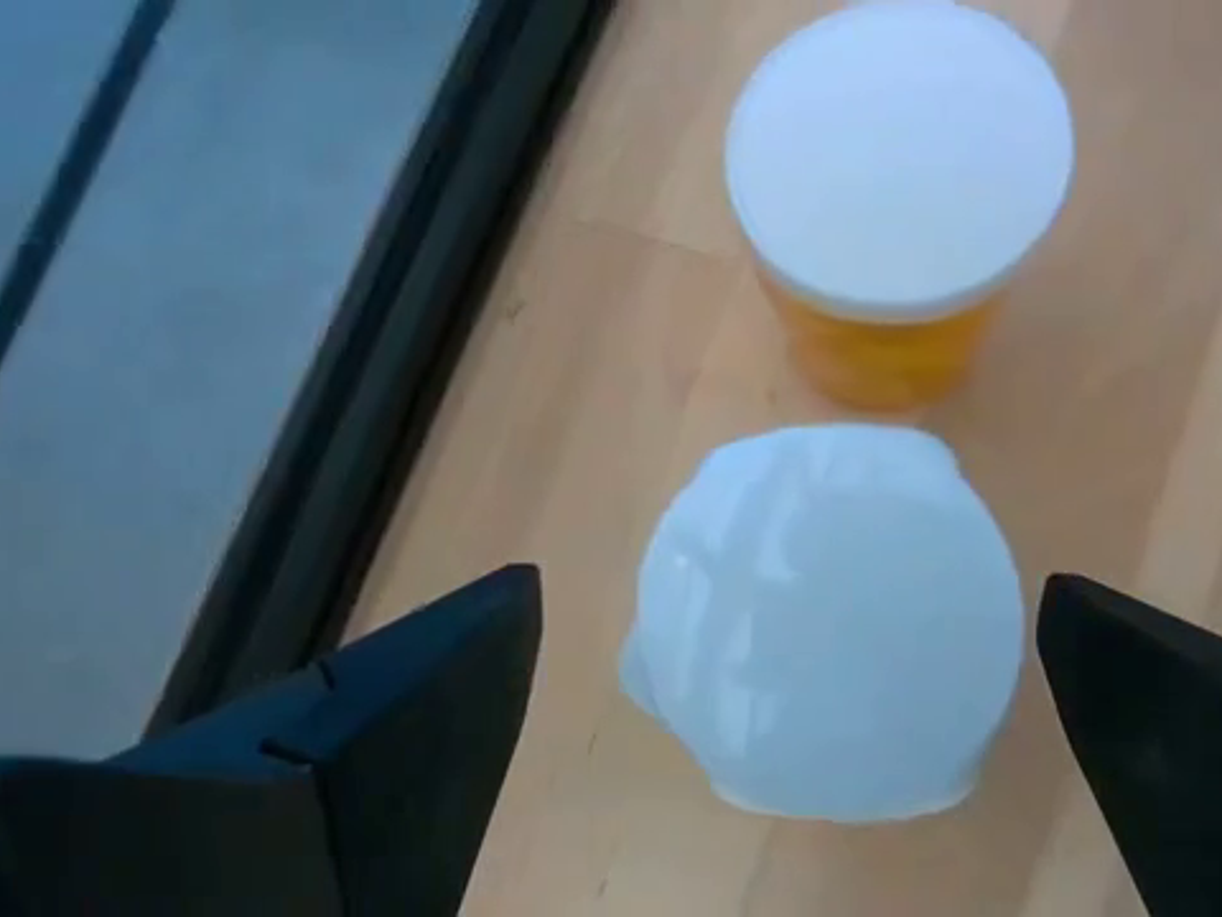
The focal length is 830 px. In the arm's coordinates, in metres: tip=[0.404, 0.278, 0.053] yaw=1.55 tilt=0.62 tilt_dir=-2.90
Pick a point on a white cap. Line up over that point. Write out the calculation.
White cap: pixel (897, 177)
Where the gripper would land: (793, 609)
Error right in the image ≈ 0.016 m
Error up in the image ≈ 0.055 m
Image right, in the arm's axes = (cos(yaw), sin(yaw)) = (cos(1.55), sin(1.55)) = (0.021, 1.000)
Image up, in the arm's axes = (-sin(yaw), cos(yaw)) = (-1.000, 0.021)
Move = error right × image right + error up × image up = 0.016 × (0.021, 1.000) + 0.055 × (-1.000, 0.021) = (-0.055, 0.017) m
Goal = tip + move = (0.404, 0.278) + (-0.055, 0.017) = (0.349, 0.295) m
Length of the move = √((-0.055)² + 0.017²) = 0.058 m
Lined up already (within 0.02 m)? 0.058 ≥ 0.02, so no
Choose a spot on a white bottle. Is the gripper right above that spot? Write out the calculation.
White bottle: pixel (823, 648)
Where the gripper would land: (793, 609)
Error right in the image ≈ 0.004 m
Error up in the image ≈ -0.006 m
Image right, in the arm's axes = (cos(yaw), sin(yaw)) = (cos(1.55), sin(1.55)) = (0.021, 1.000)
Image up, in the arm's axes = (-sin(yaw), cos(yaw)) = (-1.000, 0.021)
Move = error right × image right + error up × image up = 0.004 × (0.021, 1.000) + (-0.006) × (-1.000, 0.021) = (0.006, 0.004) m
Goal = tip + move = (0.404, 0.278) + (0.006, 0.004) = (0.410, 0.282) m
Length of the move = √(0.006² + 0.004²) = 0.007 m
Lined up (within 0.02 m)? 0.007 < 0.02, so yes
